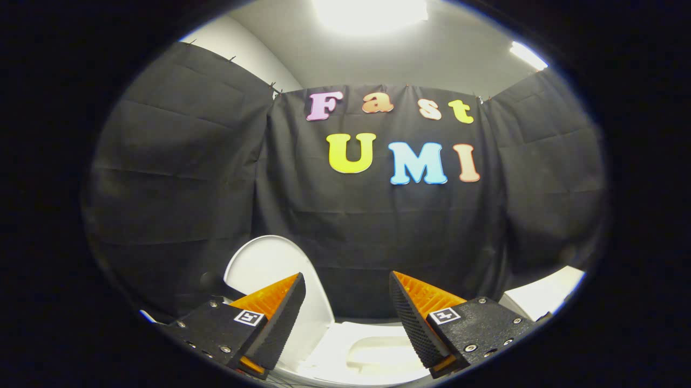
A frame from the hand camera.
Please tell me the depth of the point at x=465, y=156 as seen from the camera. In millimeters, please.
Estimated at 1007 mm.
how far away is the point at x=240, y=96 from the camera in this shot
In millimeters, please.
It's about 830 mm away.
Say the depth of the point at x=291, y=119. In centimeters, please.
Its depth is about 115.7 cm.
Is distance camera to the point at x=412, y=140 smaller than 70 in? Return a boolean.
true
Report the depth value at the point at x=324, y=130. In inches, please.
Depth: 45.1 in.
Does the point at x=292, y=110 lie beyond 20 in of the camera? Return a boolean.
true
